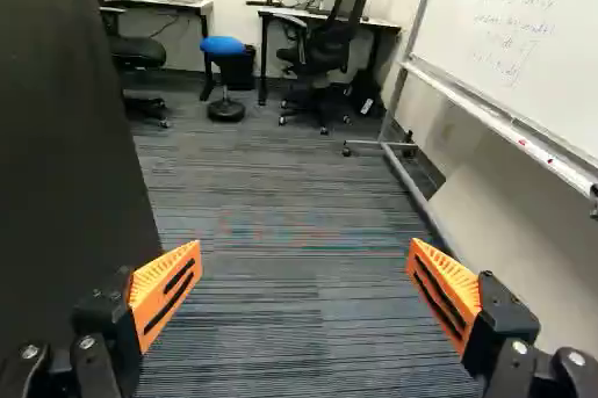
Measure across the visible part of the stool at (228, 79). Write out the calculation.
Physical size ≈ 60.1 cm
Endpoints: (228, 37), (228, 121)
Size in pixels = 121 - 37 = 84 px
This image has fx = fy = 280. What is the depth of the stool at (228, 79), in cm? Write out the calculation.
Distance = focal length * physical size / size in pixels = 280 * 60.1 / 84 = 200.3 cm
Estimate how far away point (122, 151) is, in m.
0.674
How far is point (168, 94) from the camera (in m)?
2.610
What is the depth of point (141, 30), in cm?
267.1
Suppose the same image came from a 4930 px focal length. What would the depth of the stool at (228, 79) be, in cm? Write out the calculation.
Distance = focal length * physical size / size in pixels = 4930 * 60.1 / 84 = 3527.3 cm
